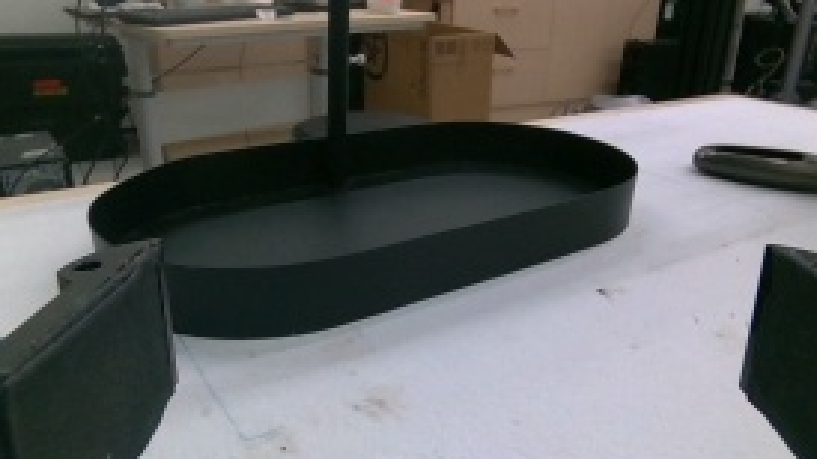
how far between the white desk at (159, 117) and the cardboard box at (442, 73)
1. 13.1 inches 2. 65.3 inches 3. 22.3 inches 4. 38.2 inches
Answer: 4
